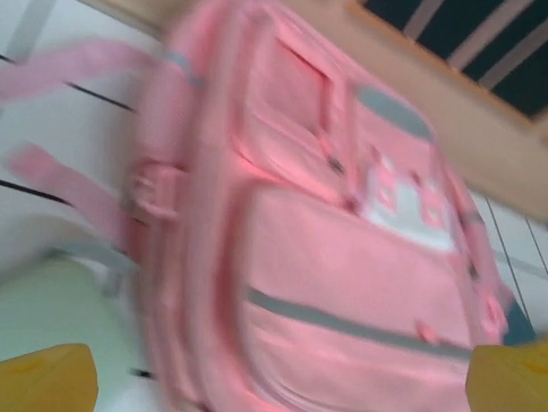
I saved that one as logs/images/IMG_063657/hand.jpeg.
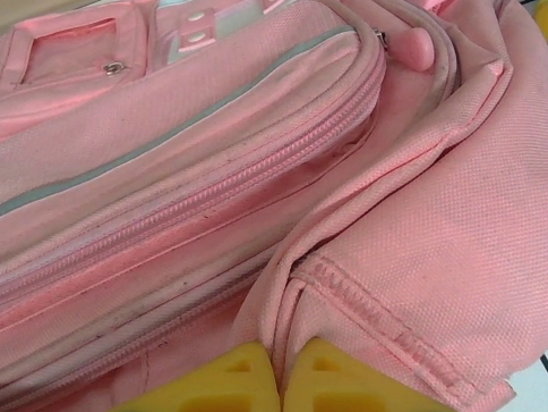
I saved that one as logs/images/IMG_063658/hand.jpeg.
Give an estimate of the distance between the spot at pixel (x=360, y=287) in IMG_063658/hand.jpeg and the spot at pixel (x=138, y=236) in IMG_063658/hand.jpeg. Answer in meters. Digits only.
0.107
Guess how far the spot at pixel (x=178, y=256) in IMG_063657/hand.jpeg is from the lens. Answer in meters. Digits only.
0.266
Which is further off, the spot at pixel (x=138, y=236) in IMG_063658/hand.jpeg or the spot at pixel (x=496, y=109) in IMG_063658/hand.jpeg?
spot at pixel (x=138, y=236) in IMG_063658/hand.jpeg
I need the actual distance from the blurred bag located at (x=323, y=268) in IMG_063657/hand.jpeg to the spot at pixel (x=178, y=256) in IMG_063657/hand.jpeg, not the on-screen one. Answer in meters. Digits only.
0.102
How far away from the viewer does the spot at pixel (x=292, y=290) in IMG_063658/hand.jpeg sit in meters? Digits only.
0.102
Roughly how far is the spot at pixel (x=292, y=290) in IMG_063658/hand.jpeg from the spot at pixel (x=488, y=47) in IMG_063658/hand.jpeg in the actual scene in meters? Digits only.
0.113
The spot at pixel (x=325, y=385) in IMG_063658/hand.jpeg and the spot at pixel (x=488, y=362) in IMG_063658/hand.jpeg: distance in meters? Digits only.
0.054
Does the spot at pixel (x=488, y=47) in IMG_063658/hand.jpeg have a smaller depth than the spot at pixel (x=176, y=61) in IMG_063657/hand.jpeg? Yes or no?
Yes
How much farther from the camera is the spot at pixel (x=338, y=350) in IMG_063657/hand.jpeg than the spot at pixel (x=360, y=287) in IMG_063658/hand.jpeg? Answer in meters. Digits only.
0.182
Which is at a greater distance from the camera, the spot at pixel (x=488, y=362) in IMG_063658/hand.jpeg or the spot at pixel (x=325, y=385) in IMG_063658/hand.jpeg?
spot at pixel (x=488, y=362) in IMG_063658/hand.jpeg
